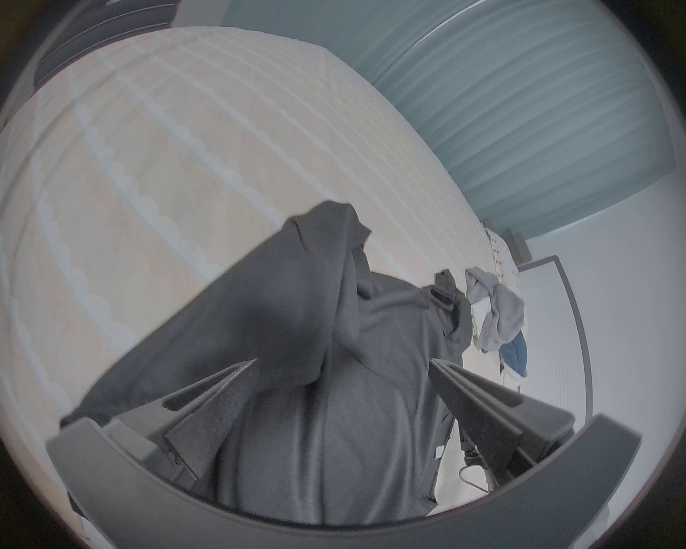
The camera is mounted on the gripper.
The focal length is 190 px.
How far does the camera sit from the spot at [199, 350]? Tell me briefly.
Close to 9.6 cm.

please estimate depth for the spot at [378, 357]
Tell me briefly.
Roughly 18.3 cm.

What is the distance between the camera and the spot at [214, 325]? Tell me briefly.
10.7 cm or so.

